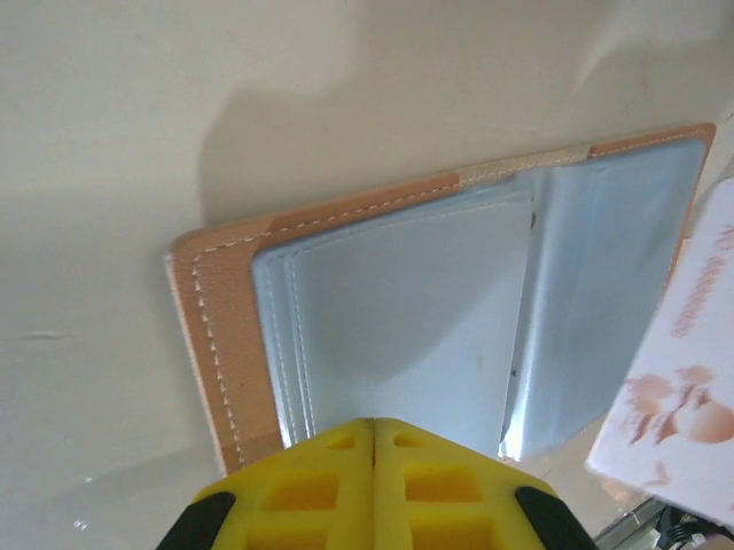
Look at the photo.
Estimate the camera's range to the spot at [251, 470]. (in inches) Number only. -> 2.8
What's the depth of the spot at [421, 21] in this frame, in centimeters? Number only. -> 7.9
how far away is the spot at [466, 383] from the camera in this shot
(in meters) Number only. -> 0.114
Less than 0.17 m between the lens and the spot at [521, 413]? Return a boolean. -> true
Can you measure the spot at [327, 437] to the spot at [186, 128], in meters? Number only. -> 0.056
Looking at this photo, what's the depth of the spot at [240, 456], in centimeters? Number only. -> 8.8
